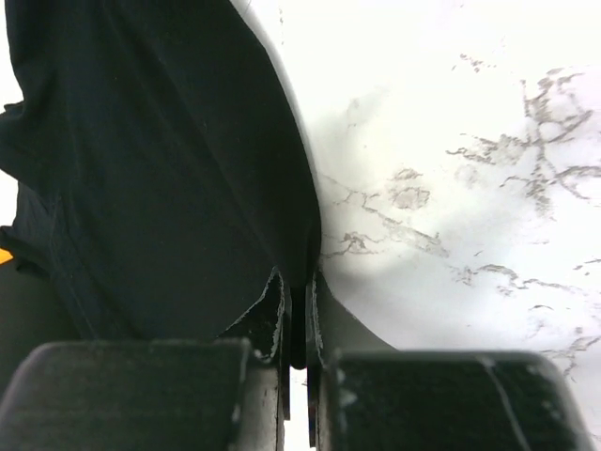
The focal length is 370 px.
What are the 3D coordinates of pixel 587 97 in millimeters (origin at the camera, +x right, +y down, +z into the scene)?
(58, -27, 75)

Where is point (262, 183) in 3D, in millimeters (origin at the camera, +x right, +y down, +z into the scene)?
(-16, -16, 134)

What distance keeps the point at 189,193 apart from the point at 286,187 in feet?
0.187

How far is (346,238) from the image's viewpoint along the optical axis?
13.4cm

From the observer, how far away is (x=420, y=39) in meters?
0.090

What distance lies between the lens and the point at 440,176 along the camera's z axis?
0.102 meters

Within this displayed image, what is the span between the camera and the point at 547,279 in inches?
3.76

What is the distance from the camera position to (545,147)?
0.274 ft

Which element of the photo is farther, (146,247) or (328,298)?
(146,247)

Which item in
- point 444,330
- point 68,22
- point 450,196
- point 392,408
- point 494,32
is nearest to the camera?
point 392,408

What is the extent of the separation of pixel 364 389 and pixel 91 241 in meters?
0.255

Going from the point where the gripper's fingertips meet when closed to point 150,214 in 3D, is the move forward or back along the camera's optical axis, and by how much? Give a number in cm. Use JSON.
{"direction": "forward", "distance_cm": 4.1}

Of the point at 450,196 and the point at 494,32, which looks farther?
the point at 450,196

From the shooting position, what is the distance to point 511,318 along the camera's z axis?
0.106 metres

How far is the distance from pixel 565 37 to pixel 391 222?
63mm

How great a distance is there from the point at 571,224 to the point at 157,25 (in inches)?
5.83

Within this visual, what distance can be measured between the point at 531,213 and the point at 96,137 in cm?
20.4

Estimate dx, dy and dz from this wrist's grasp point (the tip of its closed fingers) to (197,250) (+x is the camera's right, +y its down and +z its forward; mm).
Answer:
(-51, -7, 29)

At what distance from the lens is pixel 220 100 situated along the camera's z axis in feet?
0.436

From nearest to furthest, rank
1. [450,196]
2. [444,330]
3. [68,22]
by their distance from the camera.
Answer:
[450,196]
[444,330]
[68,22]

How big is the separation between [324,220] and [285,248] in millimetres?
18

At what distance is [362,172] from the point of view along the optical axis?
117 millimetres

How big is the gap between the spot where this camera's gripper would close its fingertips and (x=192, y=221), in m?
0.061

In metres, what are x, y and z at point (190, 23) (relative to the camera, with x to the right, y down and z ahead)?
(-0.041, -0.072, 0.129)

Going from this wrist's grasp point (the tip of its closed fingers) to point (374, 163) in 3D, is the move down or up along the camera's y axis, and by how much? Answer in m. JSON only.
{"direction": "up", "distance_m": 0.038}

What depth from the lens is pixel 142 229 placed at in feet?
0.657
